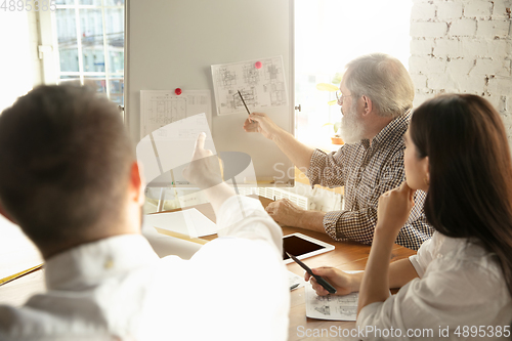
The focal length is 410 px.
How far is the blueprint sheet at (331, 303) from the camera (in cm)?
95.8
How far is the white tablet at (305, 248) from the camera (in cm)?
133.1
